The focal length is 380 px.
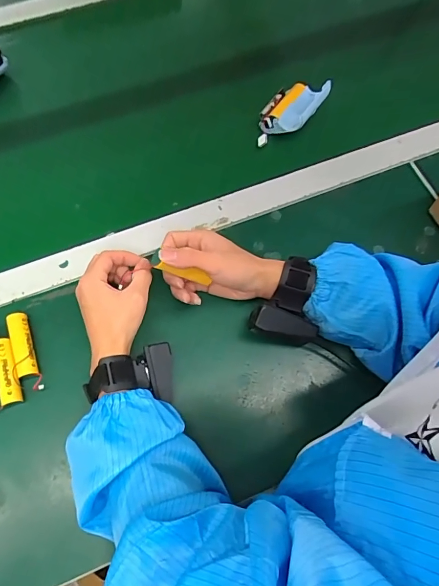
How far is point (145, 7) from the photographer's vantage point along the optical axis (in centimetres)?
68.3

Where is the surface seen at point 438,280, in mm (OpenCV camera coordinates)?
(215, -9, 415)

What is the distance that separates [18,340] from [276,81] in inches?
21.70

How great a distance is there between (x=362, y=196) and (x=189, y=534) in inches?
18.18

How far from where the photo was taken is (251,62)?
25.15 inches

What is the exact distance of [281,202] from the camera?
0.521 meters

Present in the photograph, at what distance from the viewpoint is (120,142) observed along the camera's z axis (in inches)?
21.90

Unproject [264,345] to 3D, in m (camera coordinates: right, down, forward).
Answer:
(0.051, 0.063, 0.454)

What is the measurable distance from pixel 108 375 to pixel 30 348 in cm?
11.0

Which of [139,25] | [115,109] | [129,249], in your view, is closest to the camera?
[129,249]

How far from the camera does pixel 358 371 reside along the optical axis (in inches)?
17.40

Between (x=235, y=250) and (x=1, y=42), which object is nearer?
(x=235, y=250)

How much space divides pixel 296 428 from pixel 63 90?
27.26 inches

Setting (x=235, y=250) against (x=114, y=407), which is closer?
(x=114, y=407)

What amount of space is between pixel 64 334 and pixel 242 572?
31.1 centimetres

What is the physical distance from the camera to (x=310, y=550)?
0.618 ft

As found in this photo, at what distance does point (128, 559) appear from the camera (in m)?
0.272

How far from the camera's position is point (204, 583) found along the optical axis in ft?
0.730

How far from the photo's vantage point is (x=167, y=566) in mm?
274

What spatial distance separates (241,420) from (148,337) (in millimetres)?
138

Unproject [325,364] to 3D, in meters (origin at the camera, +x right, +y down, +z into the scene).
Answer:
(0.118, 0.084, 0.450)

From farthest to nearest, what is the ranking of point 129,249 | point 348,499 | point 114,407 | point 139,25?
point 139,25
point 129,249
point 114,407
point 348,499

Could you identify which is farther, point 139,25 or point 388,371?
point 139,25
